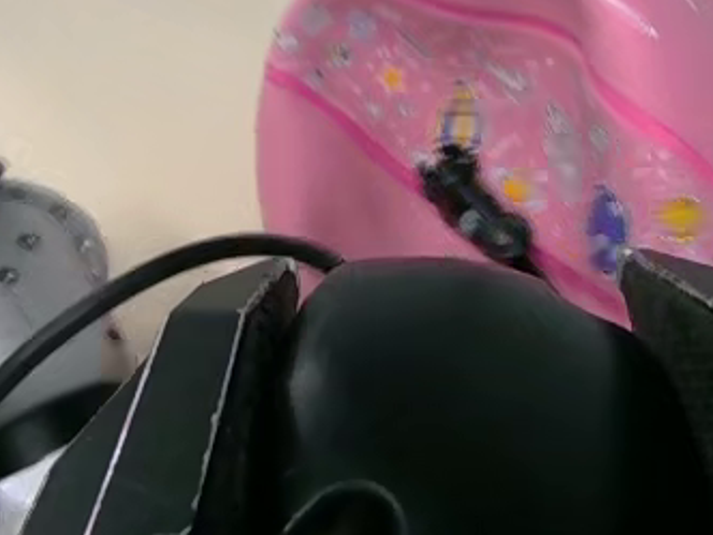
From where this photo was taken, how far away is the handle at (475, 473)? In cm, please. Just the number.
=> 6.6
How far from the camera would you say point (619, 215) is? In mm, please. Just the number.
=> 222
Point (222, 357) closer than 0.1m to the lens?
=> Yes
